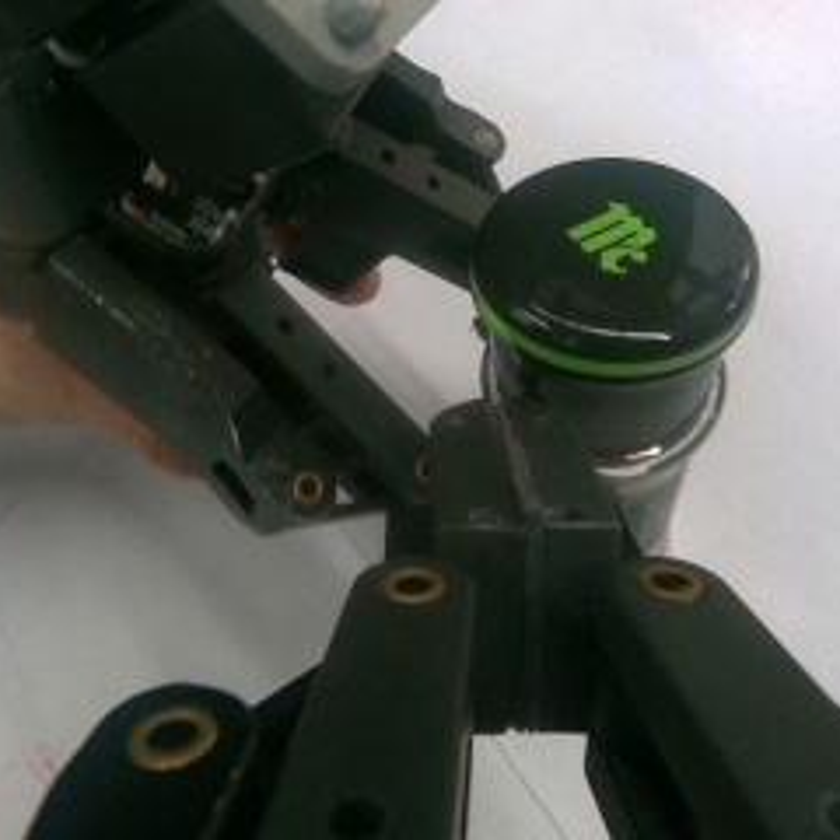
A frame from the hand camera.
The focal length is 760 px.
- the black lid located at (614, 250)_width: 4 cm
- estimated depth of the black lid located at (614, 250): 11 cm
